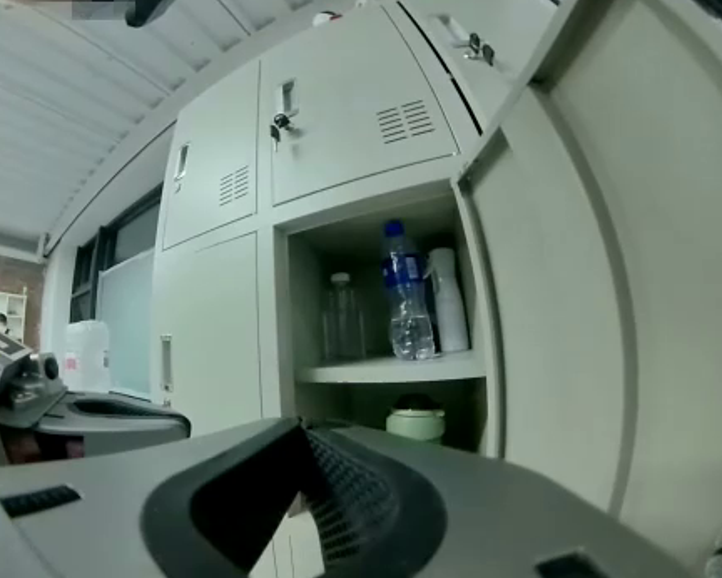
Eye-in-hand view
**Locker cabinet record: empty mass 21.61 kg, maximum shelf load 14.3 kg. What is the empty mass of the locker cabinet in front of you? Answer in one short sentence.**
The locker cabinet's empty mass is 21.61 kg.

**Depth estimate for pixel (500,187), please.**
8.8 inches.

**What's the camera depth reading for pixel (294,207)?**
13.2 inches.

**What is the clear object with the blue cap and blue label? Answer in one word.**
Bottle

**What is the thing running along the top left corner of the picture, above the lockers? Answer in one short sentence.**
It is a white, ridged ceiling.

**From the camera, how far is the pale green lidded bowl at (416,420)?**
13.5 inches.

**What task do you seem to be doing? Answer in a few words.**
Reaching into an open locker.

